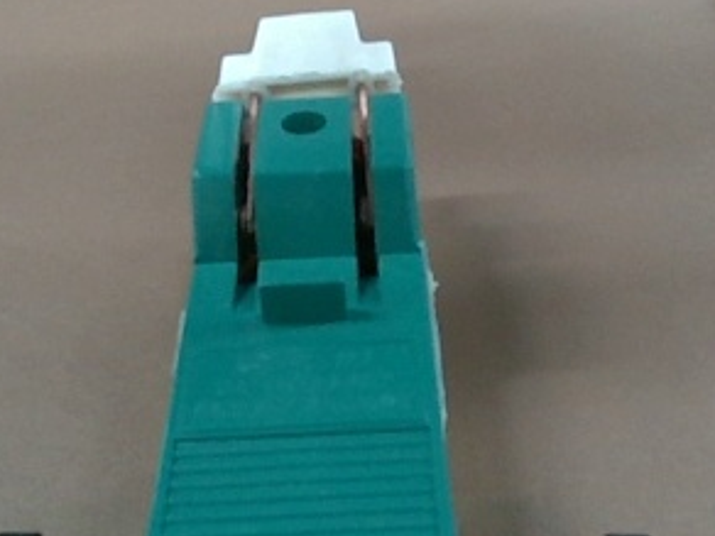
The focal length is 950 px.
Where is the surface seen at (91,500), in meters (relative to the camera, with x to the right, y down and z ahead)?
(-0.048, 0.042, 0.176)

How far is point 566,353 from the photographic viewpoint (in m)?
0.20

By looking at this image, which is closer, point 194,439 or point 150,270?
point 194,439

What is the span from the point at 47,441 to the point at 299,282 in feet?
0.21

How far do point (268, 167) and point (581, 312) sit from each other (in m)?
0.08

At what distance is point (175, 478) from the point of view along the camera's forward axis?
0.463 feet

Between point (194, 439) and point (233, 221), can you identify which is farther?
point (233, 221)

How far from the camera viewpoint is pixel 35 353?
20.7 cm

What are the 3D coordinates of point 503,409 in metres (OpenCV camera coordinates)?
(0.029, 0.028, 0.187)

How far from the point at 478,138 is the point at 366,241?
0.10 m

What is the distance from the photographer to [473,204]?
0.24m

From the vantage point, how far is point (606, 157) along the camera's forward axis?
0.834 ft

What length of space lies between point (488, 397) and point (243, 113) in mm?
75

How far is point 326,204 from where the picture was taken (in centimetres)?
17.3

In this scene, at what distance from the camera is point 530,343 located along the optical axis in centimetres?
20.1

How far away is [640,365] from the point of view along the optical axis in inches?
7.65

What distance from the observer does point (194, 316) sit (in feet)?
0.55

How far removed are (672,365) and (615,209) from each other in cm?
5.5

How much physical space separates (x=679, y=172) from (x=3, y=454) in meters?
0.18

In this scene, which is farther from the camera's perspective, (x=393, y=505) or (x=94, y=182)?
(x=94, y=182)

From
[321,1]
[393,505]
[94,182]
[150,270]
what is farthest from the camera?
[321,1]

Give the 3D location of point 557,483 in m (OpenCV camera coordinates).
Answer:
(0.036, 0.039, 0.173)

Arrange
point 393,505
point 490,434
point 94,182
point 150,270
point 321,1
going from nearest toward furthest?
point 393,505 < point 490,434 < point 150,270 < point 94,182 < point 321,1
